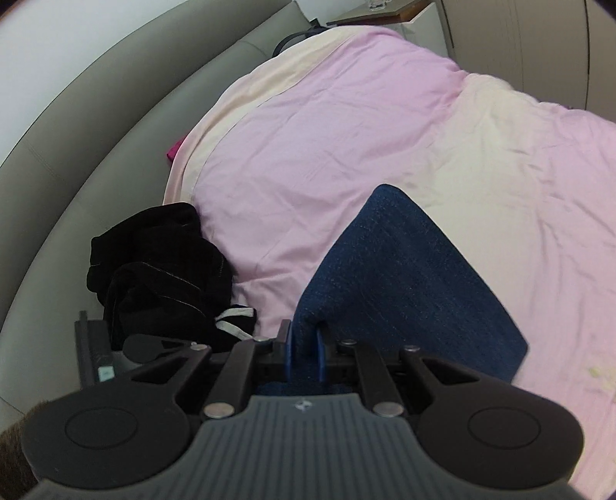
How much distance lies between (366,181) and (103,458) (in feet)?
1.550

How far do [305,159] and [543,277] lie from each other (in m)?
0.423

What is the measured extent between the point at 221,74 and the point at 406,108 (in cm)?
49.7

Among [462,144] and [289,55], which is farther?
[289,55]

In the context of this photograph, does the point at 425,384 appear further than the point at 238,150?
No

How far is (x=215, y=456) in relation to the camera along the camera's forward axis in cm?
4.2

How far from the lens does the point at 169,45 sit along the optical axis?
55.8 cm

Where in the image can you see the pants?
(404, 277)

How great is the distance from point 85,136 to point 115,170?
128mm

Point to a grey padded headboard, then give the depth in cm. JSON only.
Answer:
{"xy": [96, 127], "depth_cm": 50.7}

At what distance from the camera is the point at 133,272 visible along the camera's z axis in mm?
421

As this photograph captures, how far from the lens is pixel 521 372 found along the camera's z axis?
0.250 meters

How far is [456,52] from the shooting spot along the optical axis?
3.915 ft

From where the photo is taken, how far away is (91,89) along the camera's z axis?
0.465 meters

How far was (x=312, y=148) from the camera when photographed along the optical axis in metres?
0.490

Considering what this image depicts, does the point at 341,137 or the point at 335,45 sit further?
the point at 335,45

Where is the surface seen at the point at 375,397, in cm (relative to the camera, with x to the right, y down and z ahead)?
(1.7, 3.3, 6.2)

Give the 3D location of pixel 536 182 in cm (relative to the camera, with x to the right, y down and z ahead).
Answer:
(38.0, -12.7, 34.7)

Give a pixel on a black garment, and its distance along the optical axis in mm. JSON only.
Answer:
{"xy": [158, 265], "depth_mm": 420}

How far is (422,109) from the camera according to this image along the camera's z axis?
0.500 metres
